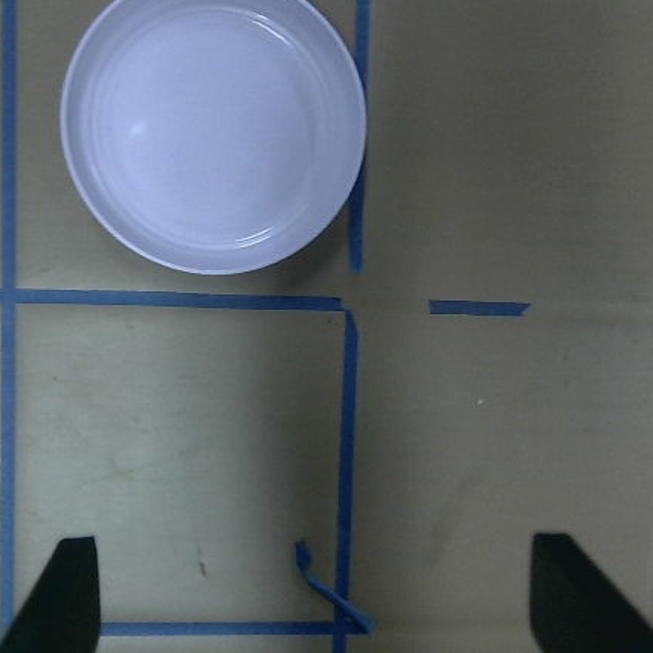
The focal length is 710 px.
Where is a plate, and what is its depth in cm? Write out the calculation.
Location: (214, 104)
Edges: (61, 120), (365, 120)
Apparent size = 365 - 61 = 304 px
Actual size ≈ 20.2 cm
Depth = focal length · actual size / apparent size = 710 · 20.2 / 304 = 47.2 cm
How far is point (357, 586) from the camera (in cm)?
52.2
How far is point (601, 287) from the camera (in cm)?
52.0
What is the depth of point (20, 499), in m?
0.501
